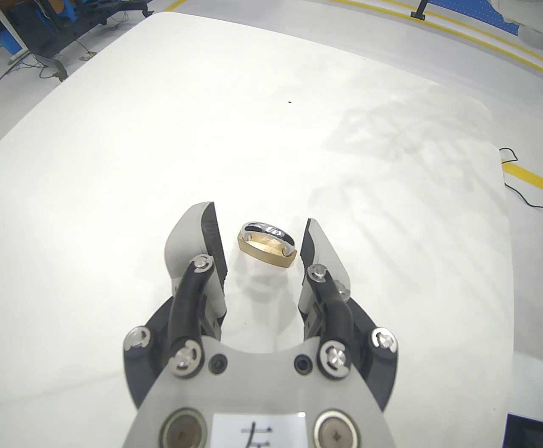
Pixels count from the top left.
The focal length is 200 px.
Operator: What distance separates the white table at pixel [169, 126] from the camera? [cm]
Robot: About 22.9 cm.
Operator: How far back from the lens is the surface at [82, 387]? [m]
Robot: About 0.134 m.
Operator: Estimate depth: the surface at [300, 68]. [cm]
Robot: About 27.7 cm.
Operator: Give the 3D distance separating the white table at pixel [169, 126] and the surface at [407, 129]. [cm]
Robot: About 28.6 cm.
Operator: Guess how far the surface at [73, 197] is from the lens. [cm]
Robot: About 19.2 cm.
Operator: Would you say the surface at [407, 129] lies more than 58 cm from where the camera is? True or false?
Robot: False.
